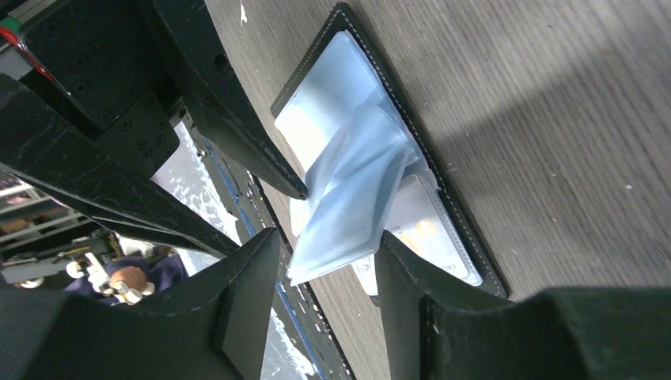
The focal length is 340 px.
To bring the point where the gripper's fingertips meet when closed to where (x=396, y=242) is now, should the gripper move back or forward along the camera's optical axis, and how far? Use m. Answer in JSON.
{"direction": "back", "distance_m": 0.028}

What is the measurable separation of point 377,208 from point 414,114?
50 mm

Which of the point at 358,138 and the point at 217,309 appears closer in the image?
the point at 217,309

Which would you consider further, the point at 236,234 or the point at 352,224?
the point at 236,234

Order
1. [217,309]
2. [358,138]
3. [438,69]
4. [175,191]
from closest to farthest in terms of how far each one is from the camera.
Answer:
[217,309], [438,69], [358,138], [175,191]

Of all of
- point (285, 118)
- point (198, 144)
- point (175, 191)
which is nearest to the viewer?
point (285, 118)

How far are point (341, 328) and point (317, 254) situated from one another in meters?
0.168

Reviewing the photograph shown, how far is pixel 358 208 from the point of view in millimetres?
148

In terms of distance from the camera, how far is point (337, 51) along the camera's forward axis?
0.547ft

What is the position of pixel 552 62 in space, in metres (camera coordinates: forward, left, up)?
(0.110, -0.072, 0.043)

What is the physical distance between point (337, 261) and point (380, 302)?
2.5cm

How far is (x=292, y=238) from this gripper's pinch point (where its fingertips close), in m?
0.163

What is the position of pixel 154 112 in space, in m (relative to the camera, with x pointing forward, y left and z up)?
(0.163, 0.084, 0.039)

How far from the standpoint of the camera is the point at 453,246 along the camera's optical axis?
157 millimetres

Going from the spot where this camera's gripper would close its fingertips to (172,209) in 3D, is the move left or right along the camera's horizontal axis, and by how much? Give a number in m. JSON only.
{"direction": "left", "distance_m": 0.062}

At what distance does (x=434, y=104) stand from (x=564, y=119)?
0.166ft

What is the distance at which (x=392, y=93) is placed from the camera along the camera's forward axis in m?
0.158

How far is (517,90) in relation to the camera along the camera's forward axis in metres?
0.121

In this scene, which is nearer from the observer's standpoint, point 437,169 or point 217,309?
point 217,309

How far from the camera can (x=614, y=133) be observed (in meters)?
0.104

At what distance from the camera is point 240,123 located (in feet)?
0.514

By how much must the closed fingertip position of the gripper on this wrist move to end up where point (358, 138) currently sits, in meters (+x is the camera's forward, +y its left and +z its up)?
(0.019, -0.016, 0.046)

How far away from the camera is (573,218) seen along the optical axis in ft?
0.401

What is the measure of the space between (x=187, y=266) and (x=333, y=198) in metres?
0.691

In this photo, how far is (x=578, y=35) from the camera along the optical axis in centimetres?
10.2

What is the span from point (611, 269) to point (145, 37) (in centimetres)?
19.5

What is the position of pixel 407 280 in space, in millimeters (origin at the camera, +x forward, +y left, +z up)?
(88, -19, -22)
